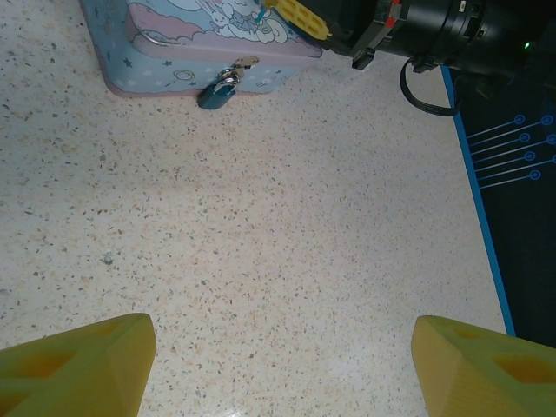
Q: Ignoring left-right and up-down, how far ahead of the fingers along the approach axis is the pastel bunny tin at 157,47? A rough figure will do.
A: 159mm
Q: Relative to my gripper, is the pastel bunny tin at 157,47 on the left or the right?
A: Left
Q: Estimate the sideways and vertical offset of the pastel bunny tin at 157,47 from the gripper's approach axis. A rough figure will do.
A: Left: 78mm, up: 67mm
